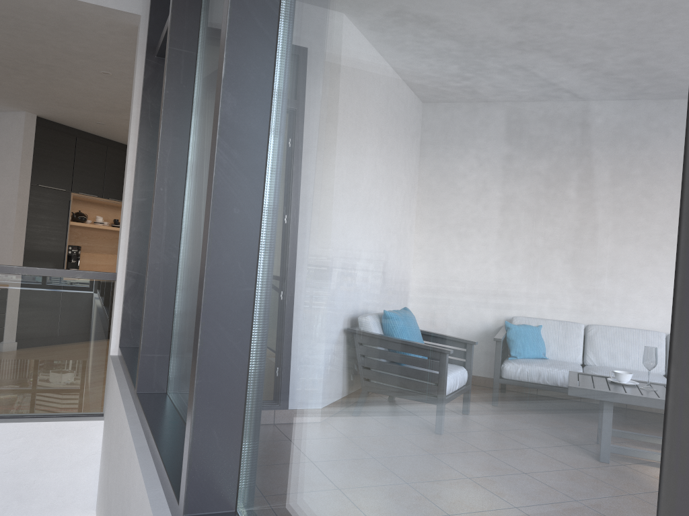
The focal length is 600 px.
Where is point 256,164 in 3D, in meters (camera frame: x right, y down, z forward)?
(-0.21, -0.22, 1.41)

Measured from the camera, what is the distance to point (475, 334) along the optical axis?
63 cm

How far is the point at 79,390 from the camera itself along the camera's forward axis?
3671 mm

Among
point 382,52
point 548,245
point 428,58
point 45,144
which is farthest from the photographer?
point 45,144

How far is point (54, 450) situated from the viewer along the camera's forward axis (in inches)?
139

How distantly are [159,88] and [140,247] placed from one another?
0.99 m

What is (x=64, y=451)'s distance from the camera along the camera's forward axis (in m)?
3.55

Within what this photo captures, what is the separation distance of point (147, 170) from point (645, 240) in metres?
3.55

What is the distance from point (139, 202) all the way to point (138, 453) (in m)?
2.06

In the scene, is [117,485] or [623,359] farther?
[117,485]

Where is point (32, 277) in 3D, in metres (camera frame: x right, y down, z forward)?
(-1.86, 0.11, 3.56)

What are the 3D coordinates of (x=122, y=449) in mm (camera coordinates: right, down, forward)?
(-888, 767, 2383)

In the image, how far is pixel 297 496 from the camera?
3.48ft

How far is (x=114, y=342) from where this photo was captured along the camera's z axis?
365 cm

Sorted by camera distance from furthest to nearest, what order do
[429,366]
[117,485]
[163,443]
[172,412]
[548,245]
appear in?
[117,485] → [172,412] → [163,443] → [429,366] → [548,245]

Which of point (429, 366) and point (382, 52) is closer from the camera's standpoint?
point (429, 366)

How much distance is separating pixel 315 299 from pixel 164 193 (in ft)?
5.42

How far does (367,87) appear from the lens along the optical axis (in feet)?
3.08

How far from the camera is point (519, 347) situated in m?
0.57

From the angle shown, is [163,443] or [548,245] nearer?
[548,245]

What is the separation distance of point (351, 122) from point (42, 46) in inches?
170

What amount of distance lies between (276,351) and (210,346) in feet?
0.71

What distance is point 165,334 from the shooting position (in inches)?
99.4
